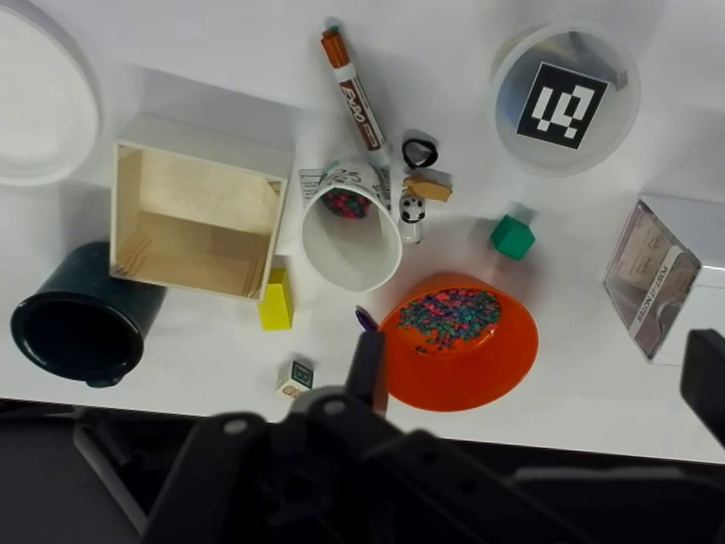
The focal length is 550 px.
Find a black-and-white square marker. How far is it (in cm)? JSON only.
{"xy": [566, 93], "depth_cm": 42.6}
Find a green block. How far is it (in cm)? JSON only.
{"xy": [512, 239], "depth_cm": 55.7}
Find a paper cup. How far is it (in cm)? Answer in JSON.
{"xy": [351, 246], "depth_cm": 50.9}
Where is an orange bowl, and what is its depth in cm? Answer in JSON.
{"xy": [448, 380], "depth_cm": 65.6}
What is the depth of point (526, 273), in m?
0.619
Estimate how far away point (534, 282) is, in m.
0.627
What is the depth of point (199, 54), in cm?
45.8
